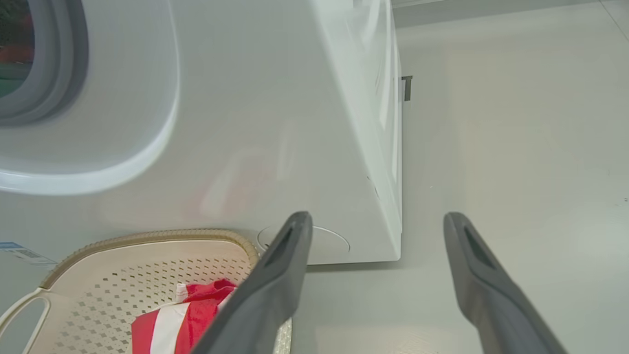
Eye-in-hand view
Q1. How distant is the grey-gasketed porthole at (62, 48) from the washing machine at (337, 115) in centimetres?
A1. About 20.0 cm

Q2. Depth estimate for the washing machine at (337, 115), please. (in centimetres)
A2. About 25.5 cm

Q3. Which sits in front relative to the camera, the spot at (326, 168) or the spot at (106, 201)?
A3. The spot at (326, 168)

Q4. The grey-gasketed porthole at (62, 48) closer than 10 cm to the lens?
A4. No

Q5. I need the actual distance from the spot at (362, 288) to the spot at (73, 152), not the on-screen one. (in centimetres)
A5. About 34.9 cm

Q6. is the spot at (62, 28) further away than 10 cm from cam
A6. Yes

Q7. So how far away from us is the spot at (73, 152) in this picture in centimetres?
A7. About 35.4 cm

